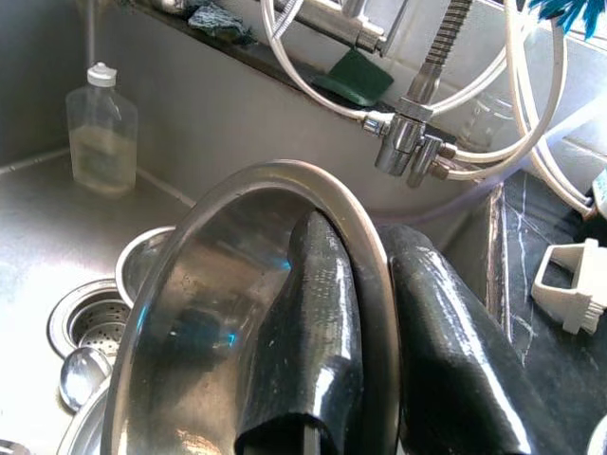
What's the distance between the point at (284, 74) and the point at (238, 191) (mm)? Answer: ~300 millimetres
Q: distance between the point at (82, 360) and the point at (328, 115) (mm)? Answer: ~326 millimetres
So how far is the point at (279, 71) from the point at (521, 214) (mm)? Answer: ~271 millimetres
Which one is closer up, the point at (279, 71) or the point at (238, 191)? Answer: the point at (238, 191)
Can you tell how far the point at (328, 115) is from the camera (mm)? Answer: ~401 millimetres
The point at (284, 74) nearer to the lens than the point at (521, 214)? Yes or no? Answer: no
